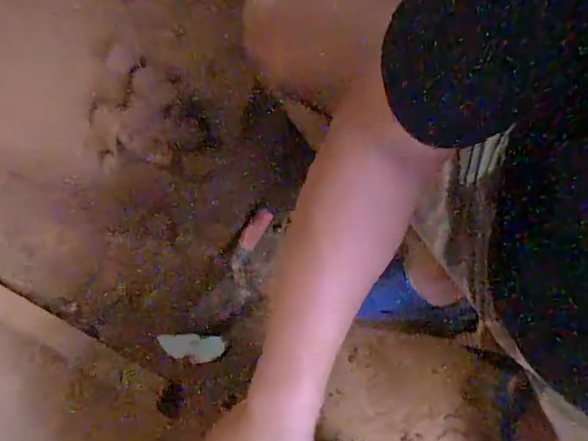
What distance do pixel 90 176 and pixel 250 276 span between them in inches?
11.76

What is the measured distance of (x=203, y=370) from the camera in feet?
2.376

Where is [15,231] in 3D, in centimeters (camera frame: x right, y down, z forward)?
(-47.3, 2.0, 74.6)

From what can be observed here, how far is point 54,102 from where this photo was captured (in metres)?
0.667

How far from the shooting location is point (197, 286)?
2.436 ft

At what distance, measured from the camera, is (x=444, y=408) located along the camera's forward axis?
2.282 ft

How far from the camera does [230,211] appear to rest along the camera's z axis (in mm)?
731

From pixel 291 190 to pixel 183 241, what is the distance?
0.198m

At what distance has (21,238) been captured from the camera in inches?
29.38

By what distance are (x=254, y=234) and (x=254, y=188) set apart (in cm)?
7.8

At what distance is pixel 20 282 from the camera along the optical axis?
0.747 meters

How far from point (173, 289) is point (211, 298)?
0.217 feet

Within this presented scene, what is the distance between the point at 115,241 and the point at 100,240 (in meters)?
0.024

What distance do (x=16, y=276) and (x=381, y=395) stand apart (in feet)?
2.121

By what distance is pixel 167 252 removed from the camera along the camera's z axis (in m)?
0.739

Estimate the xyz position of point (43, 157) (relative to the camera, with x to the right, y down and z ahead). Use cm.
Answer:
(-40.2, -9.8, 71.5)

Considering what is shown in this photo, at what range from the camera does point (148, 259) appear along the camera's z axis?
738 mm

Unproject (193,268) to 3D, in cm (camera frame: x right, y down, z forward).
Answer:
(-17.0, 8.2, 74.2)
